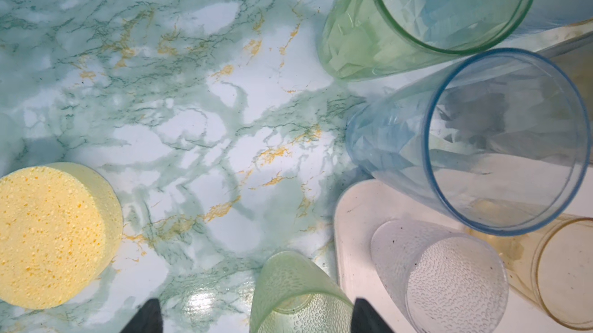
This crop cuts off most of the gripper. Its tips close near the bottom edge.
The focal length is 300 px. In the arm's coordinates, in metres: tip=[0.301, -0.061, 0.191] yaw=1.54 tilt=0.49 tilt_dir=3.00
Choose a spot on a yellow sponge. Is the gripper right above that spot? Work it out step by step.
Yellow sponge: pixel (44, 232)
Spot straight below the gripper: (238, 205)
Error right in the picture ~ -0.151 m
Error up in the picture ~ -0.012 m
Picture right, in the arm's axes = (cos(yaw), sin(yaw)) = (cos(1.54), sin(1.54)) = (0.031, 1.000)
Picture up, in the arm's axes = (-sin(yaw), cos(yaw)) = (-1.000, 0.031)
Move = error right * picture right + error up * picture up = -0.151 * (0.031, 1.000) + (-0.012) * (-1.000, 0.031) = (0.007, -0.151) m
Goal = tip + move = (0.301, -0.061) + (0.007, -0.151) = (0.308, -0.212) m
Length of the move = sqrt(0.007**2 + (-0.151)**2) = 0.151 m
Lined up (within 0.02 m)? 0.151 >= 0.02, so no
